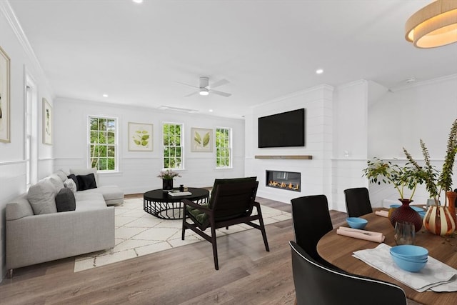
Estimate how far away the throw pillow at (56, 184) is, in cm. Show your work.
Endpoints: (50, 174), (59, 190)
Real span ≈ 28.6 cm
Span in the image = √((59 − 50)² + (190 − 174)²) = 18 px
Focal length ≈ 230 px
Depth = focal length × real span ÷ span in the image = 230 × 28.6 ÷ 18 = 365.4 cm
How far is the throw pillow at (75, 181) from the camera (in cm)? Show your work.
Endpoints: (68, 175), (79, 190)
Real span ≈ 38.2 cm
Span in the image = √((79 − 68)² + (190 − 175)²) = 19 px
Depth = focal length × real span ÷ span in the image = 230 × 38.2 ÷ 19 = 462.4 cm
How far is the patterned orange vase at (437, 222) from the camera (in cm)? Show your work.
Endpoints: (423, 220), (455, 220)
Real span ≈ 19.2 cm
Span in the image = 455 − 423 = 32 px
Depth = focal length × real span ÷ span in the image = 230 × 19.2 ÷ 32 = 138.0 cm
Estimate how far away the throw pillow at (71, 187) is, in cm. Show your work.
Endpoints: (63, 181), (76, 191)
Real span ≈ 29.2 cm
Span in the image = √((76 − 63)² + (191 − 181)²) = 16 px
Depth = focal length × real span ÷ span in the image = 230 × 29.2 ÷ 16 = 419.8 cm
